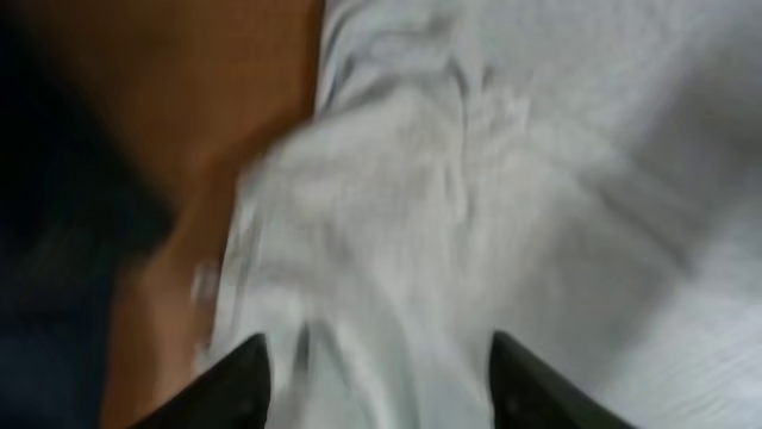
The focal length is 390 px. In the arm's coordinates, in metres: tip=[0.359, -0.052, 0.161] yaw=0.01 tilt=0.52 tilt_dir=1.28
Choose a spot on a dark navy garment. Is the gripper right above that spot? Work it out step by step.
Dark navy garment: pixel (83, 219)
Going straight down, the gripper lands at: (338, 274)
Error right in the image ≈ -0.132 m
Error up in the image ≈ 0.034 m
Image right, in the arm's axes = (cos(yaw), sin(yaw)) = (cos(0.01), sin(0.01)) = (1.000, 0.010)
Image up, in the arm's axes = (-sin(yaw), cos(yaw)) = (-0.010, 1.000)
Move = error right × image right + error up × image up = -0.132 × (1.000, 0.010) + 0.034 × (-0.010, 1.000) = (-0.132, 0.033) m
Target = tip + move = (0.359, -0.052) + (-0.132, 0.033) = (0.227, -0.019) m
Distance to move = √((-0.132)² + 0.033²) = 0.136 m
Lined up (within 0.02 m)? 0.136 ≥ 0.02, so no
